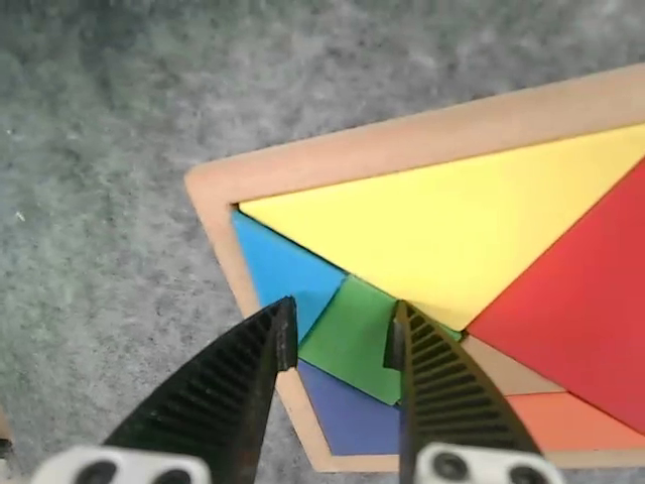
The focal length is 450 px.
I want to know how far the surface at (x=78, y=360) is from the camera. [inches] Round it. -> Around 7 in
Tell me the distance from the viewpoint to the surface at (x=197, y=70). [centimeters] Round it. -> Around 11 cm
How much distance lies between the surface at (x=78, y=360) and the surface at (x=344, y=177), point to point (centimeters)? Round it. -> Around 13 cm
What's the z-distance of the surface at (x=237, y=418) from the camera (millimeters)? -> Around 86 mm
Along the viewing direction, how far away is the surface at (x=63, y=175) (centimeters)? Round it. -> Around 13 cm
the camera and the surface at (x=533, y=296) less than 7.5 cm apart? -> No
